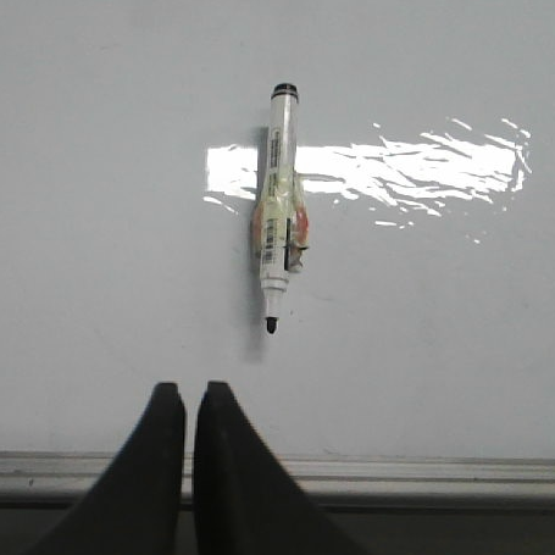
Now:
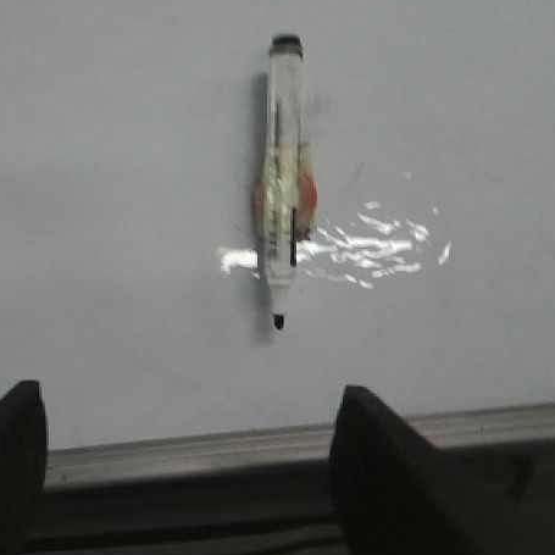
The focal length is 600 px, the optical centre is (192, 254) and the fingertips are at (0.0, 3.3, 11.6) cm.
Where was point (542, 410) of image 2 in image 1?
[537, 464]
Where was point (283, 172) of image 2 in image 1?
[280, 185]
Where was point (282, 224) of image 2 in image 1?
[278, 230]
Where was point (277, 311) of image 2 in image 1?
[270, 314]
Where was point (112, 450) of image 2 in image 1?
[87, 458]
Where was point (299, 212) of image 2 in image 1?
[293, 226]
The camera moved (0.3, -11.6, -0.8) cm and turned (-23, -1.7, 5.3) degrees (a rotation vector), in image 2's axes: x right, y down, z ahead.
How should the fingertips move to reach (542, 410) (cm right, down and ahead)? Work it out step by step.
Match in image 1: (537, 464)
Lens distortion: small
Corrected for the turn = (537, 464) rotated by (23, 1.7, -5.3) degrees = (551, 185)
Parallax in y = 185 - 410 = -225 px
Pixels from centre = 185 - 254 = -69 px
Depth = (focal length * move down - pixels from centre * move ahead) / parallax = (600 * (-11.6) - (-69) * (-0.8)) / (-225) = (-6960 - 55.2) / (-225) = -7015.2 / (-225) = 31.2 cm
Right of the camera ≈ 18.0 cm
Down from the camera ≈ 8.0 cm
Offset = (right, down, depth) - fingertips = (18.0, 8.0, 31.2) - (0.0, 3.3, 11.6) = (18.0, 4.7, 19.6) cm
Between the fingers? no
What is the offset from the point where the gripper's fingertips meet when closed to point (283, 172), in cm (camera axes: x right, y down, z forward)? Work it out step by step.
Match in image 1: (280, 185)
Lens distortion: small
Corrected for the turn = (280, 185) rotated by (23, 1.7, -5.3) degrees = (293, -98)
Parallax in y = -98 - 172 = -270 px
Pixels from centre = -98 - 254 = -352 px
Depth = (focal length * move down - pixels from centre * move ahead) / parallax = (600 * (-11.6) - (-352) * (-0.8)) / (-270) = (-6960 - 281.6) / (-270) = -7241.6 / (-270) = 26.8 cm
Right of the camera = (x - centre x) * depth / focal length = (283 - 192) * 26.8 / 600 = 4.1 cm
Down from the camera = (y - centre y) * depth / focal length = (172 - 254) * 26.8 / 600 = -3.7 cm
Offset = (right, down, depth) - fingertips = (4.1, -3.7, 26.8) - (0.0, 3.3, 11.6) = (4.1, -7.0, 15.2) cm
Between the fingers? no
